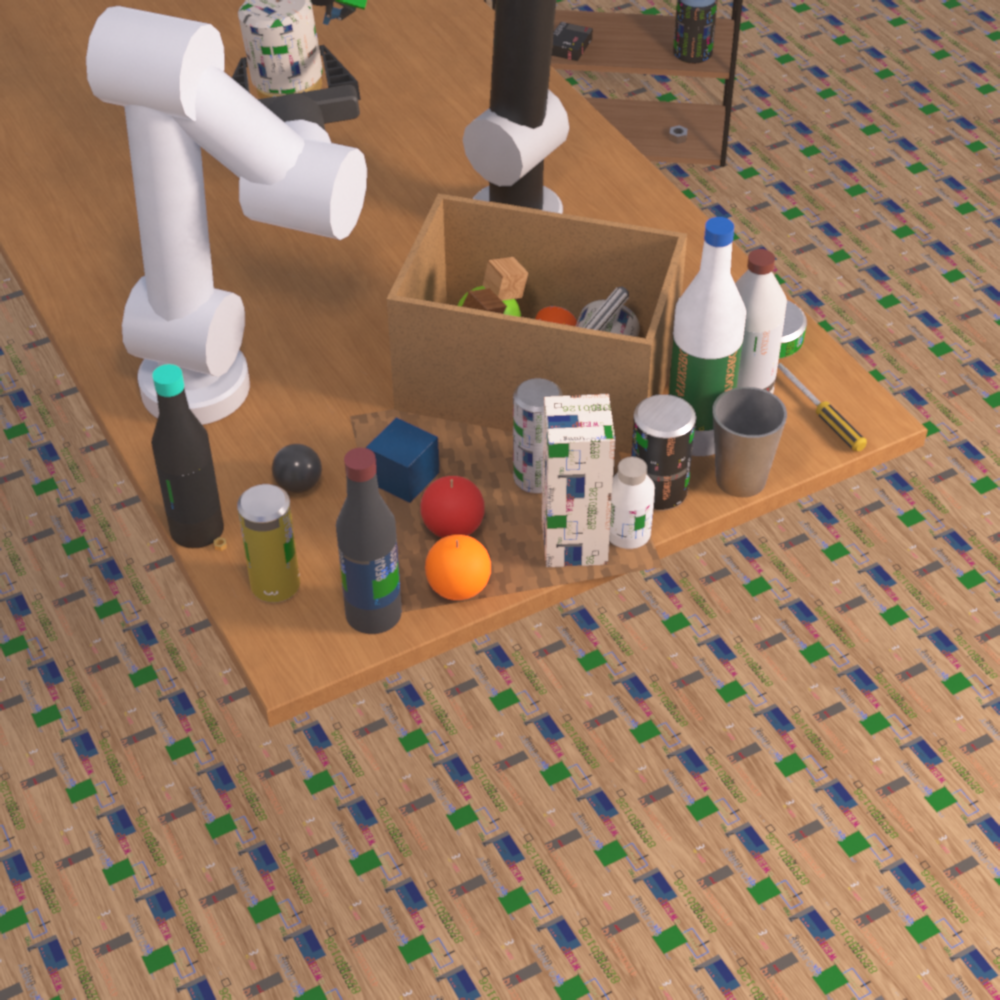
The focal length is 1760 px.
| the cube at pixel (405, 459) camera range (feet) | 6 |
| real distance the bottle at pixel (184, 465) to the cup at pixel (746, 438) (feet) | 2 |
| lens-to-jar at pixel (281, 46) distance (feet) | 7 |
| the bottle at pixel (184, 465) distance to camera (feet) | 6 |
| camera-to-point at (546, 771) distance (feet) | 9 |
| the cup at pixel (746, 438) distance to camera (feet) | 6 |
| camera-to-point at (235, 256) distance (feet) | 7 |
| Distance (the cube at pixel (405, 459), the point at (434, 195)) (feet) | 2 |
